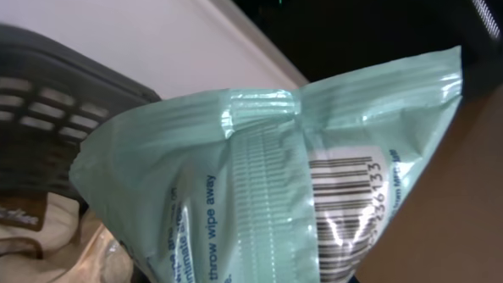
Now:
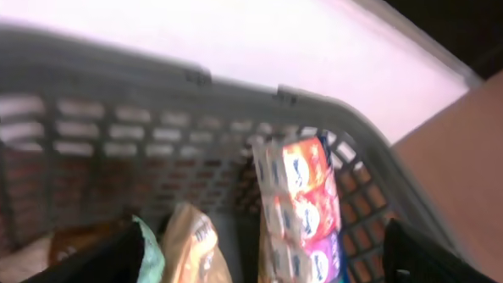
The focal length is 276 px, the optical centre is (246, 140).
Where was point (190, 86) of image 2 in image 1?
[144, 101]
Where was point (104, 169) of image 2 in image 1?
[54, 145]
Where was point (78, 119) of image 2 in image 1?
[52, 103]
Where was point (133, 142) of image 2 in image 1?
[86, 130]
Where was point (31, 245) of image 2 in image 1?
out of view
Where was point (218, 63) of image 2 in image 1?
[169, 86]
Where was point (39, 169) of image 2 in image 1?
[2, 132]
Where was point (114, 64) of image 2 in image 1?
[94, 74]
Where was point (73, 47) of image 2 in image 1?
[69, 55]
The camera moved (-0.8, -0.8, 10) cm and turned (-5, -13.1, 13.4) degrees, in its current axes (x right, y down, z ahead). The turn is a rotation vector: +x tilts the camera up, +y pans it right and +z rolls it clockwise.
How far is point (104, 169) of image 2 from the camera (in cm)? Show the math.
Same point in image 1: (54, 145)
Lens distortion: small
Without the rotation = (54, 145) rotated by (5, 13.1, -13.4) degrees = (139, 154)
Shift in x = 139 - 104 = 35 px
Pixels from centre = 139 - 246 = -107 px
Depth = (focal length * move right - pixels from centre * move ahead) / shift = (276 * (-0.8) - (-107) * 10) / 35 = (-220.8 - (-1070)) / 35 = 849.2 / 35 = 24.3 cm
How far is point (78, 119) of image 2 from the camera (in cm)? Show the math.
Same point in image 1: (52, 103)
Lens distortion: small
Without the rotation = (52, 103) rotated by (5, 13.1, -13.4) degrees = (128, 119)
Shift in x = 128 - 78 = 50 px
Pixels from centre = 128 - 246 = -118 px
Depth = (focal length * move right - pixels from centre * move ahead) / shift = (276 * (-0.8) - (-118) * 10) / 50 = (-220.8 - (-1180)) / 50 = 959.2 / 50 = 19.2 cm
